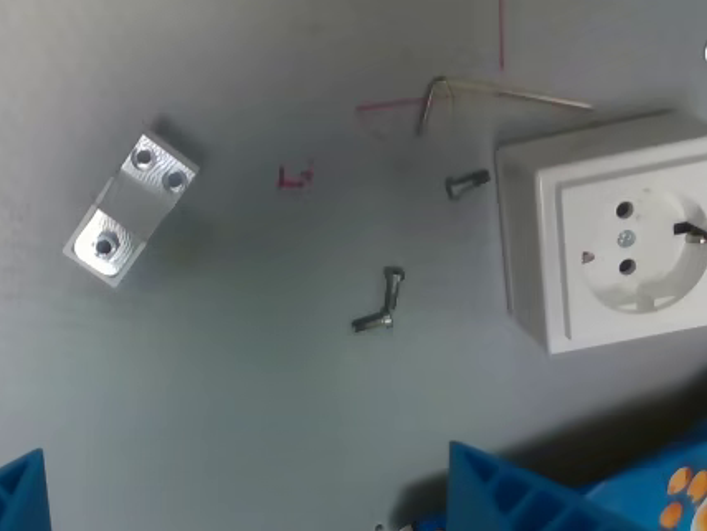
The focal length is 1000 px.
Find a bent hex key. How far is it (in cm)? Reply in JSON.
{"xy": [545, 100], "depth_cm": 34.8}
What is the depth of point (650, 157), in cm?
31.6
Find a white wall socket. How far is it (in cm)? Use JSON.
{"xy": [623, 234], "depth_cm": 33.3}
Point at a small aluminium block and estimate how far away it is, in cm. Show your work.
Location: (131, 209)
Edges: (88, 269), (174, 147)
Size in pixels = √((174 - 88)² + (269 - 147)²) = 149 px
True size ≈ 5.2 cm
Depth = focal length × true size / size in pixels = 1000 × 5.2 / 149 = 34.9 cm
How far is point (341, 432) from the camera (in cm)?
40.0
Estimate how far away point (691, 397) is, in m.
0.398
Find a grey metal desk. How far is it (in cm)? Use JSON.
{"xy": [250, 440], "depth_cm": 40.1}
